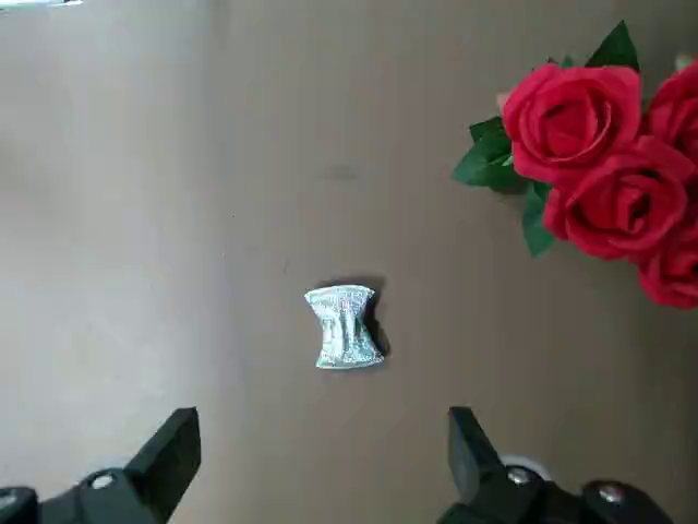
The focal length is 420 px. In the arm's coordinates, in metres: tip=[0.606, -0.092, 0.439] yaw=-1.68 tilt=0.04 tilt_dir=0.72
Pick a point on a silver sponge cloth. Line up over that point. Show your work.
Silver sponge cloth: at (344, 325)
Going straight down, the gripper lands at: (354, 275)
Gap right in the picture ≈ -0.015 m
Gap up in the picture ≈ -0.067 m
Picture right, in the arm's axes = (cos(yaw), sin(yaw)) = (cos(-1.68), sin(-1.68)) = (-0.109, -0.994)
Picture up, in the arm's axes = (-sin(yaw), cos(yaw)) = (0.994, -0.109)
Move = gap right * picture right + gap up * picture up = -0.015 * (-0.109, -0.994) + (-0.067) * (0.994, -0.109) = (-0.065, 0.022) m
Goal = tip + move = (0.606, -0.092) + (-0.065, 0.022) = (0.541, -0.070) m
Distance to move = sqrt((-0.065)^2 + 0.022^2) = 0.069 m
Lined up to begin with (within 0.02 m)? 0.069 >= 0.02, so no
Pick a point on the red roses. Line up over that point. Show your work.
Red roses: at (611, 164)
Going straight down, the gripper lands at: (354, 275)
Gap right in the picture ≈ 0.141 m
Gap up in the picture ≈ 0.099 m
Picture right, in the arm's axes = (cos(yaw), sin(yaw)) = (cos(-1.68), sin(-1.68)) = (-0.109, -0.994)
Picture up, in the arm's axes = (-sin(yaw), cos(yaw)) = (0.994, -0.109)
Move = gap right * picture right + gap up * picture up = 0.141 * (-0.109, -0.994) + 0.099 * (0.994, -0.109) = (0.083, -0.151) m
Goal = tip + move = (0.606, -0.092) + (0.083, -0.151) = (0.689, -0.243) m
Distance to move = sqrt(0.083^2 + (-0.151)^2) = 0.172 m
Lined up to begin with (within 0.02 m)? 0.172 >= 0.02, so no
